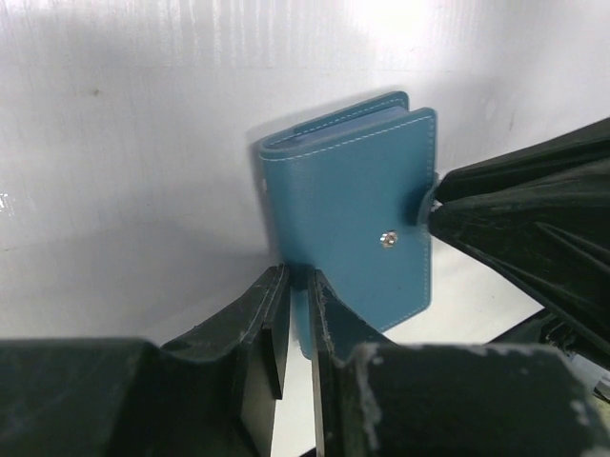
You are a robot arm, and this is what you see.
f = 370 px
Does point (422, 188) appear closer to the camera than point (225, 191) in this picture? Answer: no
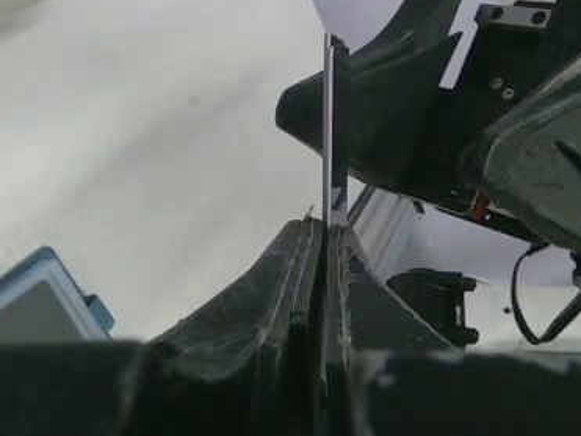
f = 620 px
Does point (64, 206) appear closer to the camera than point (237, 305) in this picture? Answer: no
